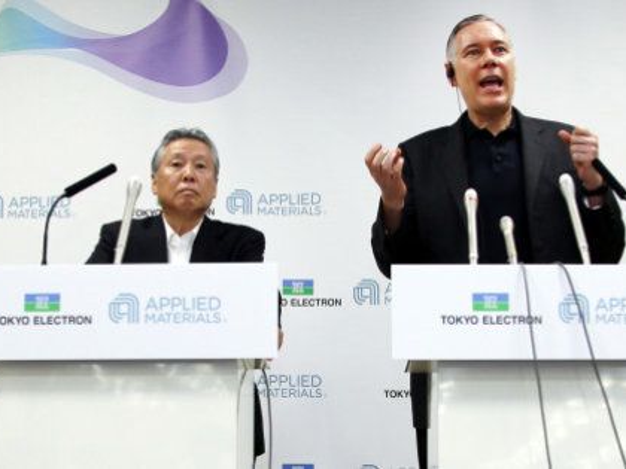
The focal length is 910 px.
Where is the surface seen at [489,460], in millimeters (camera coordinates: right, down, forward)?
(376, 483, 1923)

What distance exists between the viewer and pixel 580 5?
4.00 m

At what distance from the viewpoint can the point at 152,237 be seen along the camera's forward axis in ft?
10.2

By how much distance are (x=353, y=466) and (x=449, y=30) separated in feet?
6.36

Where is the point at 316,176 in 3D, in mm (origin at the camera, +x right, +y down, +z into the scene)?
(17, -253, 3964)

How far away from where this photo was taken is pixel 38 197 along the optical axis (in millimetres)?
4065

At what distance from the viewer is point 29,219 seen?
4045 mm

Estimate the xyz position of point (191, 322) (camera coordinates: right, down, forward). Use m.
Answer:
(-0.26, 0.19, 1.99)

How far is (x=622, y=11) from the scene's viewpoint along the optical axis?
398 centimetres

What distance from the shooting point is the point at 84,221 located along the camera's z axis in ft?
13.2

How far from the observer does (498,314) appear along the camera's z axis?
6.33ft

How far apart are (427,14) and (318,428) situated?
1.88m

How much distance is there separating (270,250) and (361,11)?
3.80 ft

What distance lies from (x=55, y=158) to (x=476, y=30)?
207cm

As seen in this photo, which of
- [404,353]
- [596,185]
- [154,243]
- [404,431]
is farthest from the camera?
[404,431]

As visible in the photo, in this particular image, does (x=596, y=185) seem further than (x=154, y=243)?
No

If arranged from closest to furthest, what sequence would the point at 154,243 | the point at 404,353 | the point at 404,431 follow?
1. the point at 404,353
2. the point at 154,243
3. the point at 404,431

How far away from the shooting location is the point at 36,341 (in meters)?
2.02

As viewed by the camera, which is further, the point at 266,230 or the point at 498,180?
the point at 266,230

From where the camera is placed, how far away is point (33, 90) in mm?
4157

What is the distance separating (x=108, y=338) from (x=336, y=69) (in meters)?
2.34

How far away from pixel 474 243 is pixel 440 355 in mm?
301

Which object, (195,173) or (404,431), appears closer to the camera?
(195,173)
